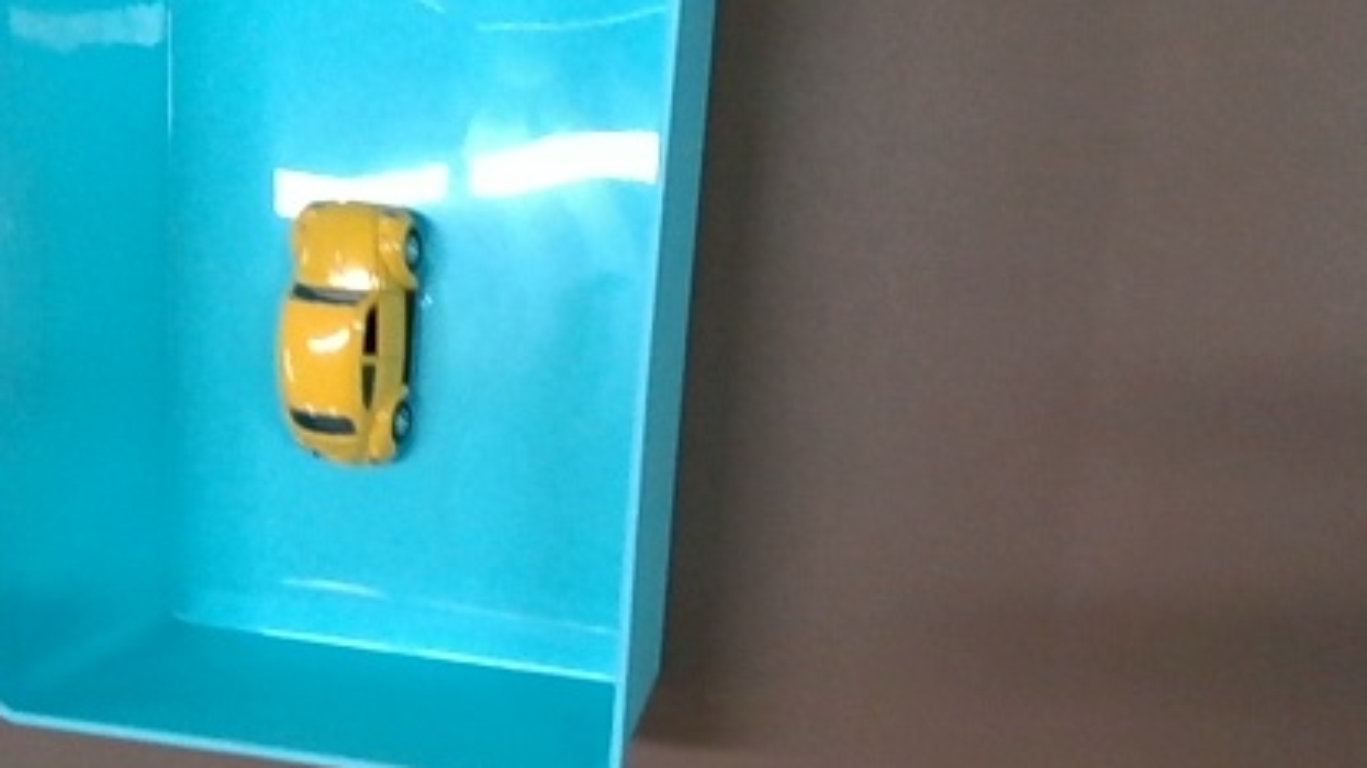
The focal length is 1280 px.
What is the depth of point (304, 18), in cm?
50.0
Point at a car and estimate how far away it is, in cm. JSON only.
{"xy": [344, 341], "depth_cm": 48.9}
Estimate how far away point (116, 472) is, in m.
0.513
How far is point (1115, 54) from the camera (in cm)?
47.3
